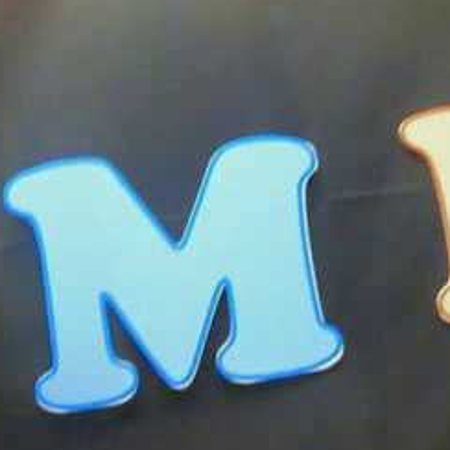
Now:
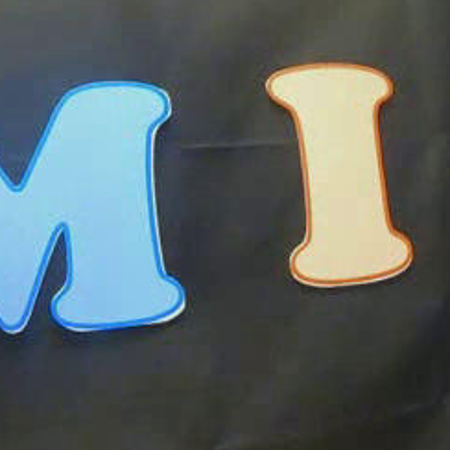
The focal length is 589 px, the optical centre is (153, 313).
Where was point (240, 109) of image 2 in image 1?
[379, 156]
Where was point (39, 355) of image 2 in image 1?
[206, 407]
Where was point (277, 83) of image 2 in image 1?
[410, 129]
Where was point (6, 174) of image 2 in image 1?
[167, 232]
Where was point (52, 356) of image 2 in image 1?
[218, 408]
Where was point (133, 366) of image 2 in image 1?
[296, 412]
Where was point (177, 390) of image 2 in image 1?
[343, 432]
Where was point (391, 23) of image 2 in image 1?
out of view
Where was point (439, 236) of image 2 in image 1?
out of view
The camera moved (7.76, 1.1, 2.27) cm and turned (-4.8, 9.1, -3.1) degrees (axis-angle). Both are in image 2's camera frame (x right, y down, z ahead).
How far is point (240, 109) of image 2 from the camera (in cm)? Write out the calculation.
Match in image 1: (379, 156)
Lens distortion: too large to triangulate
Depth ≈ 62.2 cm
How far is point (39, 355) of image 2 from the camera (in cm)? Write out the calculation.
Match in image 1: (206, 407)
Lens distortion: too large to triangulate
Depth ≈ 61.4 cm
